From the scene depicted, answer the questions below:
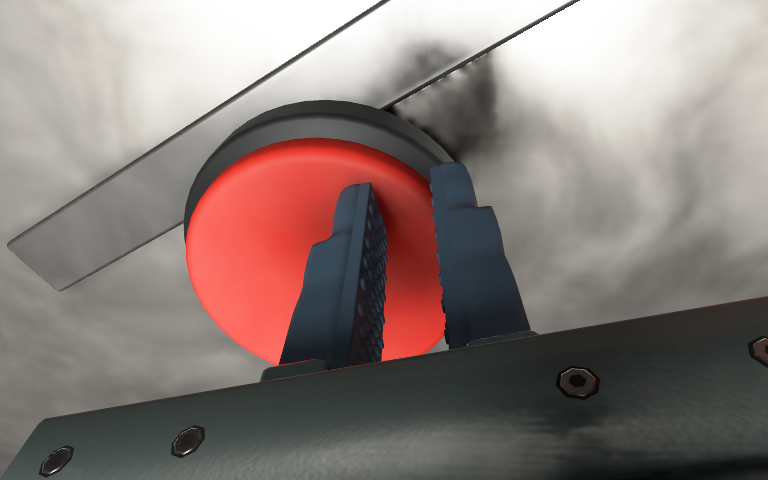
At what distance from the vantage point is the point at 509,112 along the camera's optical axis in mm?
169

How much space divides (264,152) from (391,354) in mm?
89

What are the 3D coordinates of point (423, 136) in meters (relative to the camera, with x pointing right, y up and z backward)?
(0.013, 0.035, -0.166)

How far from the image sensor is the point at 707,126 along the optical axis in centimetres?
16.7

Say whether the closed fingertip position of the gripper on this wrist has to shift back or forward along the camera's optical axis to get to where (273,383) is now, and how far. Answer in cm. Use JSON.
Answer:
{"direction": "back", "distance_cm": 8.2}

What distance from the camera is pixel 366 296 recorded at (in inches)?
4.40

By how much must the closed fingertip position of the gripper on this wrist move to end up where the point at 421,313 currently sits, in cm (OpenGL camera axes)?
(0.6, -3.8, -2.4)

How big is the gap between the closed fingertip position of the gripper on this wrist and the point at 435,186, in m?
0.02

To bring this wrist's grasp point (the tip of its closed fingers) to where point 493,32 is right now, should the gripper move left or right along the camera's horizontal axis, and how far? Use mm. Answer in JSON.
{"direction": "right", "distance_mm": 26}

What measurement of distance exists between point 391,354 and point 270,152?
89mm

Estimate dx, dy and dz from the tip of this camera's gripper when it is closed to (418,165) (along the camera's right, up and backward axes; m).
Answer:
(0.004, 0.012, -0.007)

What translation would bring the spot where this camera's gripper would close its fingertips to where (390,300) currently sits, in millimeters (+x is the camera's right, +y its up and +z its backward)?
(-5, -33, -22)

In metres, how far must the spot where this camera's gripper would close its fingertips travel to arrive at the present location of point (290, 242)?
0.04

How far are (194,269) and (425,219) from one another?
8.3cm

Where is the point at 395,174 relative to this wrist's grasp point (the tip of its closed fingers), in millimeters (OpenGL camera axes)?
(-4, 8, 4)

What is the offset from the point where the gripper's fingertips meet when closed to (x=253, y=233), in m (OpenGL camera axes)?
(-0.050, -0.010, -0.010)

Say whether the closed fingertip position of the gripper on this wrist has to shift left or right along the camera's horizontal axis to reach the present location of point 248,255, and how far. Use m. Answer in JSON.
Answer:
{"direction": "left", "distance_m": 0.053}

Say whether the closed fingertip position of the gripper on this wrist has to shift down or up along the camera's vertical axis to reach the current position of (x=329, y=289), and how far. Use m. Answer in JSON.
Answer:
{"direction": "down", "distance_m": 0.023}

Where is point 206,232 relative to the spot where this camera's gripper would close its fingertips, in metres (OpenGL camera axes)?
(-0.066, -0.009, -0.011)

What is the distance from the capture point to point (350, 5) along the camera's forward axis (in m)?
0.15
